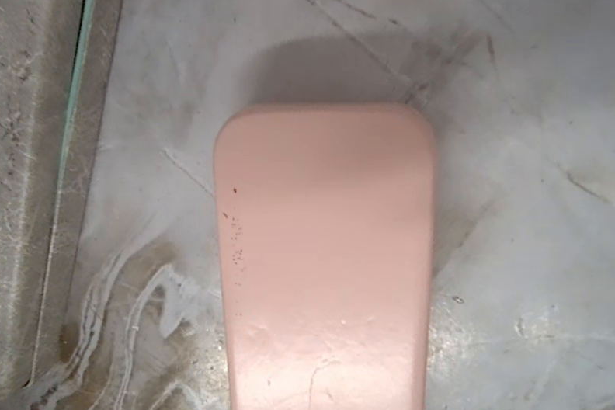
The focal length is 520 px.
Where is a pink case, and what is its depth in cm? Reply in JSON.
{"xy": [325, 176], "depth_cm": 15.7}
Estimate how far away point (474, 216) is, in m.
0.181
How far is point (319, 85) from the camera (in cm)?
17.7
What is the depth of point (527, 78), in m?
0.165
